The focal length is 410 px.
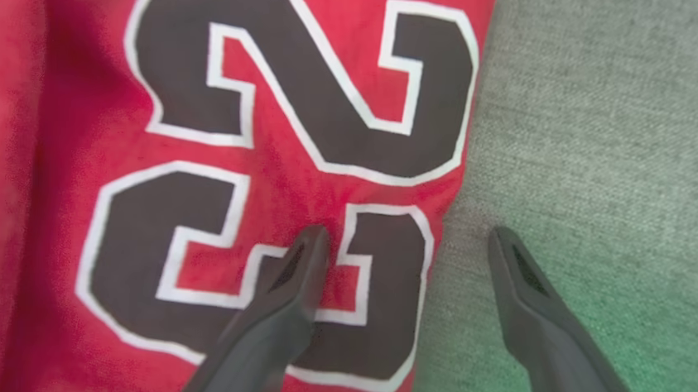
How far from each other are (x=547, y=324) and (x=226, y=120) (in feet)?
0.25

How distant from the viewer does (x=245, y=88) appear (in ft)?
0.30

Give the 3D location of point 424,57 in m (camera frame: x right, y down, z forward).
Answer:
(0.016, -0.030, 0.086)

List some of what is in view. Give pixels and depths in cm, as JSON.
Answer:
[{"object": "garment", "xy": [203, 117], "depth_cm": 9.3}]

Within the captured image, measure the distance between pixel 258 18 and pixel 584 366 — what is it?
0.09m

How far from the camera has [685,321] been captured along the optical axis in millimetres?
84

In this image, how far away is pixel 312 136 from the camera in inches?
3.67

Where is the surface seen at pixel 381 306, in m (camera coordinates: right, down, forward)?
(0.007, 0.024, 0.089)

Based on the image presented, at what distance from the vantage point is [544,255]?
0.09 m

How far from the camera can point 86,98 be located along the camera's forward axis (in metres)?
0.10

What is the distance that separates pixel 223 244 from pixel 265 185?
15mm

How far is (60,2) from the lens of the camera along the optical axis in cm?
9.6

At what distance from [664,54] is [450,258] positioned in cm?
7.1

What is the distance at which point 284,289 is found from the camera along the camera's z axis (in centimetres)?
8.2

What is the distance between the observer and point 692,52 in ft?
0.28
